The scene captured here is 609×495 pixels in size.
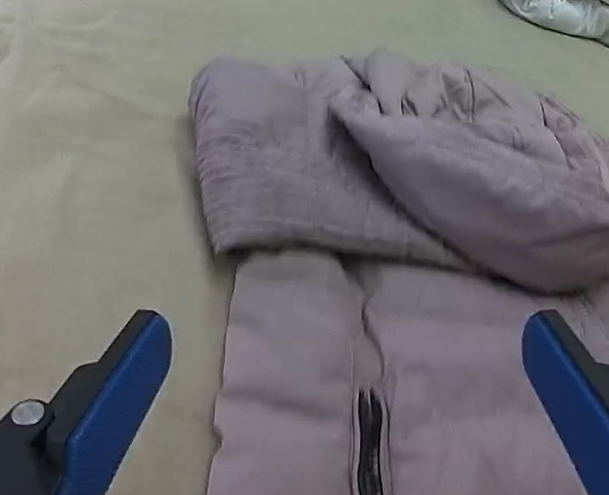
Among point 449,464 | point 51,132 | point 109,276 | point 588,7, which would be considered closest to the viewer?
point 449,464

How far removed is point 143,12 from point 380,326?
1.604ft

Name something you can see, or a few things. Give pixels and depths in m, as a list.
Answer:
- tan bed cover (31, 186): 0.306 m
- mauve puffer jacket (446, 428): 0.232 m

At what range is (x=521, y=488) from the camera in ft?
0.692

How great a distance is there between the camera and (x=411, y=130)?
0.299 meters

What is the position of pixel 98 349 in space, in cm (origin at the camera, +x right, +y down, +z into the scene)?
(-11.1, 5.8, 24.0)

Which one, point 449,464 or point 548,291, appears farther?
point 548,291

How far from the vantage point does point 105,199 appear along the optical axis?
12.49 inches

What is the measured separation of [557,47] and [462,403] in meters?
0.876

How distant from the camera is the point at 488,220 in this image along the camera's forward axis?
286 millimetres

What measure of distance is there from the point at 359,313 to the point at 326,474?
9.9cm

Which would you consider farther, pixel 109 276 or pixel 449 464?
pixel 109 276

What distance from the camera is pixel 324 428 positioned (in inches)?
8.78

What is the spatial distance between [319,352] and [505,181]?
0.153 metres

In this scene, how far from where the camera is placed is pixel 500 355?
0.882 ft

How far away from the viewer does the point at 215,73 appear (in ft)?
1.215

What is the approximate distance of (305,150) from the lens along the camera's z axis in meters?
0.322

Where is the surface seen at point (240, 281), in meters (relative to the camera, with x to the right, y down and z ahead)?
(-0.036, 0.019, 0.265)
